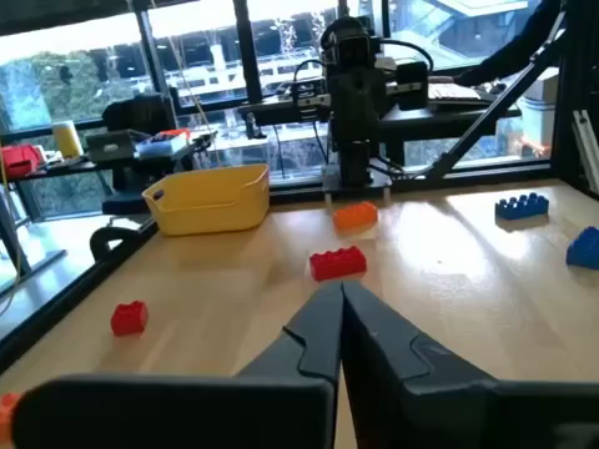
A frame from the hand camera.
Question: Distance of the spot at (293, 250) from the lens (centimetres)?
Answer: Somewhere near 59 centimetres.

Question: Is the spot at (509, 225) or the spot at (9, 39) the nearer one?
Answer: the spot at (509, 225)

Question: Estimate the distance between the camera and the spot at (209, 49). [centimetres]
Answer: 325 centimetres or so.

Question: Measure how much further back the spot at (89, 99) is relative to the spot at (215, 175). [centimetres]
Answer: Looks like 268 centimetres.

Question: How far away from the viewer does the spot at (169, 115) sit (centimetres)?
Answer: The spot at (169, 115) sits about 286 centimetres away.

Question: Estimate the real-world distance between the spot at (209, 49) and the spot at (9, 39). [centimetres]
Answer: 169 centimetres or so.

